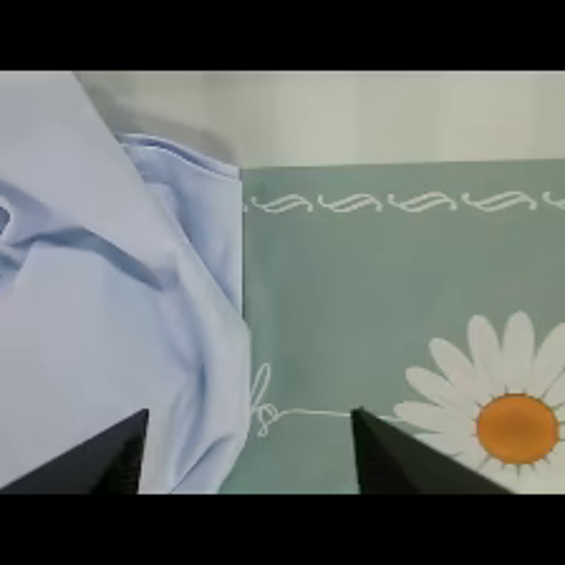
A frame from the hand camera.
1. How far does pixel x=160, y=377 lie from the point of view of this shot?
34 cm.
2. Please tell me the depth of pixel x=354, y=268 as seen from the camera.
30 cm.
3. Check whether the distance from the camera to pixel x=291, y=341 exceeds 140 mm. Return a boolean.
True
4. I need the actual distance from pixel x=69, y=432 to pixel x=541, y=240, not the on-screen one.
28 cm.
